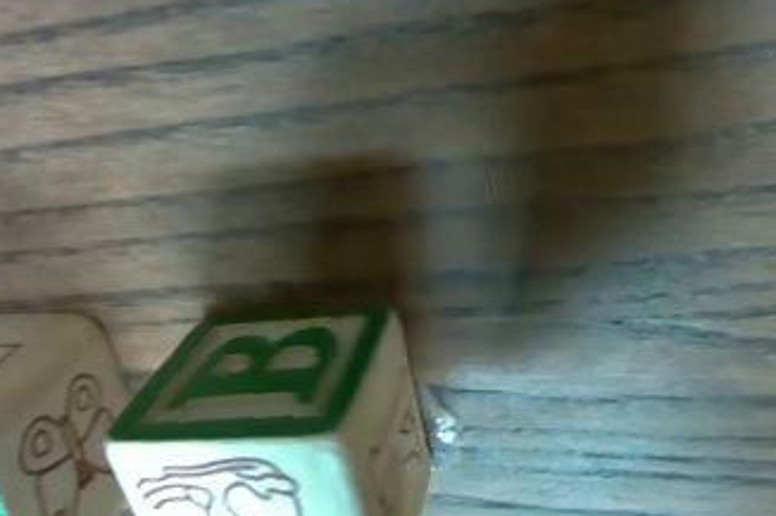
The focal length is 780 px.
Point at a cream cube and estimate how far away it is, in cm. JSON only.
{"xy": [270, 455], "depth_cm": 8.9}
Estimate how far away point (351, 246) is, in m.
0.106
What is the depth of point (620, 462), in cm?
11.9
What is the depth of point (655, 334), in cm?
10.7
